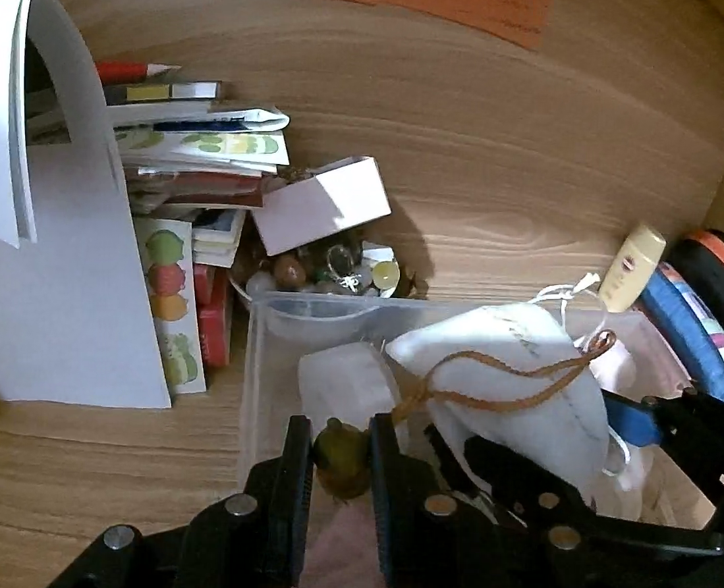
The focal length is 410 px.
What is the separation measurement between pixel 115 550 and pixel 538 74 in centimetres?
34.0

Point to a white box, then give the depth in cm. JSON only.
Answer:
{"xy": [323, 205], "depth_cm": 21.3}

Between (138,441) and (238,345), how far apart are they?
0.299ft

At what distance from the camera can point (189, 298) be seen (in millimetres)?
183

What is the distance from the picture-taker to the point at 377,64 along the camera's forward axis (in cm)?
23.3

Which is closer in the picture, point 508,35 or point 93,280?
point 93,280

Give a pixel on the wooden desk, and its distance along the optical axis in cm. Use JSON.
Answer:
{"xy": [79, 465], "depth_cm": 16.4}

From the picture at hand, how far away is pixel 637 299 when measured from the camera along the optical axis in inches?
14.39

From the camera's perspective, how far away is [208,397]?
0.723 ft

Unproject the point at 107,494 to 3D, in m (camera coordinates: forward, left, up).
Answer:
(0.158, 0.130, -0.100)

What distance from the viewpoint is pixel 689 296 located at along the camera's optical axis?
0.307 m

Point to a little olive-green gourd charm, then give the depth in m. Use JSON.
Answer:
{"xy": [341, 467], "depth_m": 0.107}

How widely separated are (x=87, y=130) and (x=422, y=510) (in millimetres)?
145

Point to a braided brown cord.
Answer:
(508, 371)

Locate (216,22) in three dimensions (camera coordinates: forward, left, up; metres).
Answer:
(0.194, 0.085, 0.167)

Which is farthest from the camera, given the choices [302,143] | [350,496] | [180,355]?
[302,143]

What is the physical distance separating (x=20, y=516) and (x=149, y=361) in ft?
0.389

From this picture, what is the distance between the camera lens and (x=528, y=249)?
353 millimetres

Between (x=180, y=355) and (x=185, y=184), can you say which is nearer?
(x=185, y=184)

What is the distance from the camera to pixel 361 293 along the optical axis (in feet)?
0.766

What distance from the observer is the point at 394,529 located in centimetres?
7.2

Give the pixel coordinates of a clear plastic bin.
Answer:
[253, 374]
